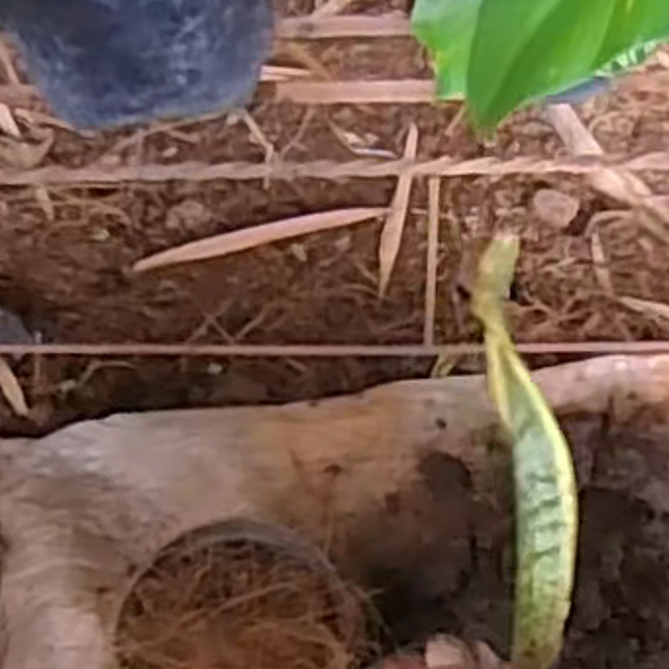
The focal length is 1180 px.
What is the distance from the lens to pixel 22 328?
0.980 meters

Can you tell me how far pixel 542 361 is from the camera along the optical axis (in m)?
0.915

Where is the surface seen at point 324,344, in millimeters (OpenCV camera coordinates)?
(-7, 8, 941)

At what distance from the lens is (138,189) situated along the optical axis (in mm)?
1050

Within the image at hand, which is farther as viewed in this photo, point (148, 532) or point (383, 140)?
point (383, 140)

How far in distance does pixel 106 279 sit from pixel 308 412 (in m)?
0.235

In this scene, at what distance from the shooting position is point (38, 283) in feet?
3.336

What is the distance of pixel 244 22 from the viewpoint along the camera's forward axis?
690 mm

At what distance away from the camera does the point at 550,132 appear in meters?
1.048

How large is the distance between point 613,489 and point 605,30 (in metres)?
0.510

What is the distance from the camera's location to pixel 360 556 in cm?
85.5

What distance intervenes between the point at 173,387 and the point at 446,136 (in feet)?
1.102

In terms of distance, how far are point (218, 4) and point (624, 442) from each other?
424 millimetres

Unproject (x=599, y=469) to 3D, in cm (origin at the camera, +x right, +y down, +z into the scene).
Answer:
(19.7, 10.1, 86.3)

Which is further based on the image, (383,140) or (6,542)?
(383,140)

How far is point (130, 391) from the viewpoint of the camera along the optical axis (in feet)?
3.174

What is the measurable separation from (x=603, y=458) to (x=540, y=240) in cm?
21.7

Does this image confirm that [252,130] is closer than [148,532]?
No

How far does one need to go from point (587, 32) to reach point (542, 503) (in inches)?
7.10

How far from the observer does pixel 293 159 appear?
1.083m

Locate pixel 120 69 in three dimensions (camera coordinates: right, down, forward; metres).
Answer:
(-0.116, -0.144, 0.668)
